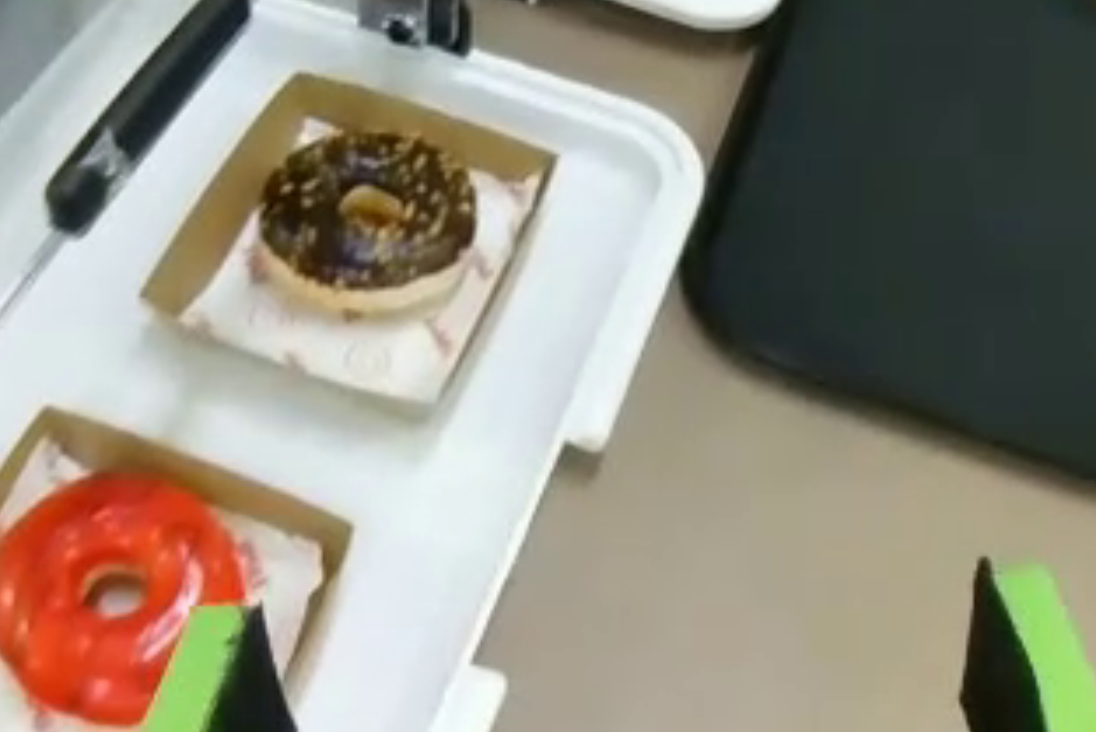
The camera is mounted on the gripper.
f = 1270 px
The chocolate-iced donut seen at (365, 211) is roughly 89 millimeters across.
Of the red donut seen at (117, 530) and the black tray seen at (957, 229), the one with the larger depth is the black tray.
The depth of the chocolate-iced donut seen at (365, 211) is 528 millimeters.
